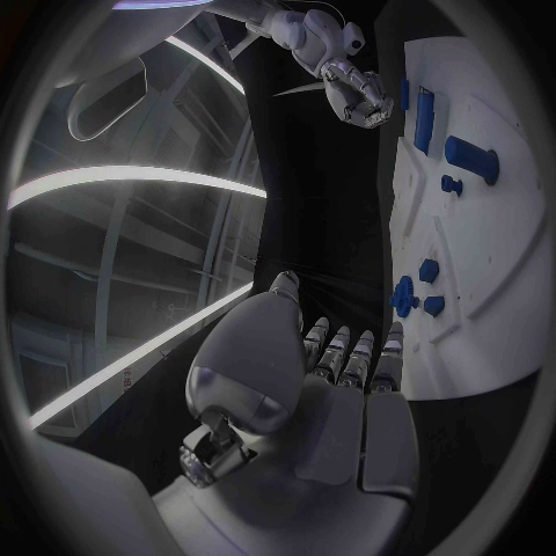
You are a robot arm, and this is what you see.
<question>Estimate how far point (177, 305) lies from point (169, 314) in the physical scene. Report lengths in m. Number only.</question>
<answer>0.19</answer>
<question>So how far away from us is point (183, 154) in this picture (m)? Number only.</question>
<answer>1.99</answer>
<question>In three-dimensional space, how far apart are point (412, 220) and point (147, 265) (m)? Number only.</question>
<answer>2.56</answer>
